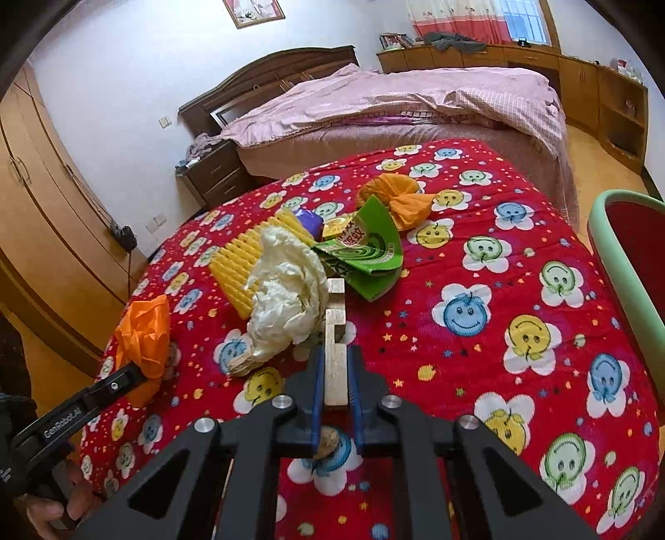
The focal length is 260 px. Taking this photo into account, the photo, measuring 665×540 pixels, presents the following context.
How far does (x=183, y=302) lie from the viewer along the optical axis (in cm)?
24.6

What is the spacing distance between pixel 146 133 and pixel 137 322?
207.3 cm

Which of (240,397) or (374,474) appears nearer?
(374,474)

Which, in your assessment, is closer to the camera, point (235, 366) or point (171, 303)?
point (235, 366)

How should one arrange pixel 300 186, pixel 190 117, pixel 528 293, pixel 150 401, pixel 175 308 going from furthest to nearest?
pixel 190 117
pixel 300 186
pixel 175 308
pixel 150 401
pixel 528 293

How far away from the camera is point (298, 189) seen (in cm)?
31.5

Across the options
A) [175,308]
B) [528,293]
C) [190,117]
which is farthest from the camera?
[190,117]

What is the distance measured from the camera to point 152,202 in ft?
5.070

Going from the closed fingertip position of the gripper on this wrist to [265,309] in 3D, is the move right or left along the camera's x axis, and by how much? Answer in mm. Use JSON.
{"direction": "left", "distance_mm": 34}

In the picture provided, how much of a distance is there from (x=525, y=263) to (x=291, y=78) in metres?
2.595

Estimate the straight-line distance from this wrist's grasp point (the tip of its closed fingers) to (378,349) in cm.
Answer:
2.7

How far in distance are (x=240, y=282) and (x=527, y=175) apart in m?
0.738

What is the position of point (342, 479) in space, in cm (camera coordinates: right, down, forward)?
(0.4, 9.2, 9.9)

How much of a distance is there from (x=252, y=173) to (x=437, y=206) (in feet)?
5.695

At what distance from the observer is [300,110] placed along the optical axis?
1257mm

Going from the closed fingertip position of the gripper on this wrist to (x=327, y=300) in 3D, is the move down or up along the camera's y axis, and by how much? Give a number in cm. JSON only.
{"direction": "up", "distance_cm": 3.1}

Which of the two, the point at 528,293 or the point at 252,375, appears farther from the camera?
the point at 252,375

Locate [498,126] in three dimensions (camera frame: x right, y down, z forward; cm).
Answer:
(45.1, -44.4, 48.4)

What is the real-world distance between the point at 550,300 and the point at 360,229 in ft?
0.461

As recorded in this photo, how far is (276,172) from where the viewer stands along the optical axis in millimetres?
1411

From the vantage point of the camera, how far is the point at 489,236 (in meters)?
0.161

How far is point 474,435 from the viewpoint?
5.6cm

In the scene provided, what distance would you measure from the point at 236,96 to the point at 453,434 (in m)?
2.392

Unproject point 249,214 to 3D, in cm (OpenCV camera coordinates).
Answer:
(-11.2, -10.0, 32.0)

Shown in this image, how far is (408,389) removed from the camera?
11.9 cm

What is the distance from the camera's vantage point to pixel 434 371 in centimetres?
12.0

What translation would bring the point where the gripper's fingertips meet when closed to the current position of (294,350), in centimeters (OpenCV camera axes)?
(-2.6, 0.3, 2.8)
